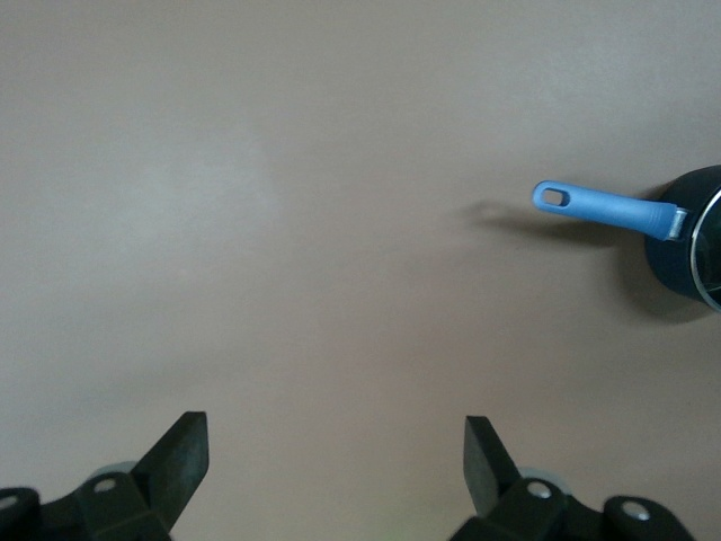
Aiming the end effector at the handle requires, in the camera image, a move up.
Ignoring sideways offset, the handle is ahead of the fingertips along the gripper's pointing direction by 0.271 metres.
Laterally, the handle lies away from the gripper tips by 0.250 metres to the right.
